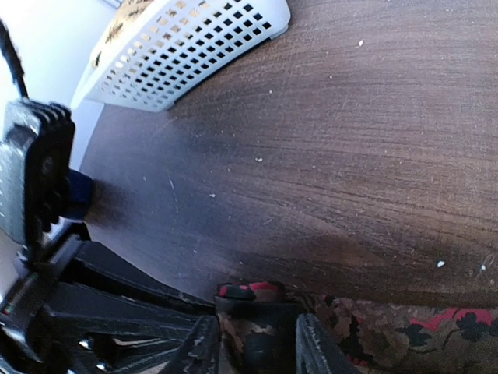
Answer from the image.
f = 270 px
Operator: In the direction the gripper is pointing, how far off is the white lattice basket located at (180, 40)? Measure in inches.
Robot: 6.5in
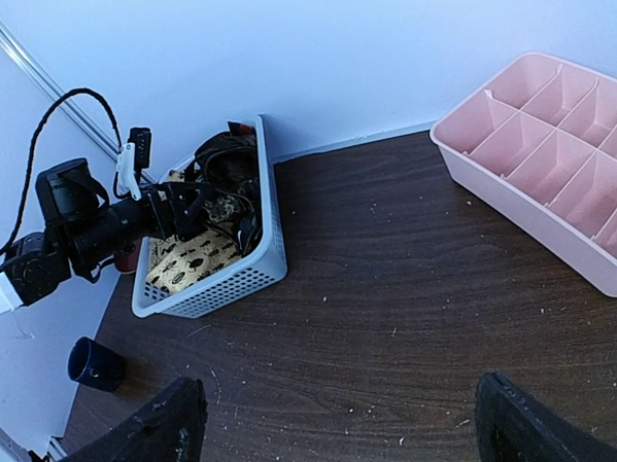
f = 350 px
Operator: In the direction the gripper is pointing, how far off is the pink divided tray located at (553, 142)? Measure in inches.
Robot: 11.8in
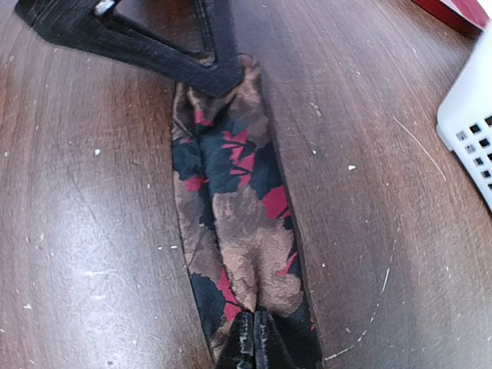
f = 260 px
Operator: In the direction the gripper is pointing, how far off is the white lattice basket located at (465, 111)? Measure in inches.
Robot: 2.2in
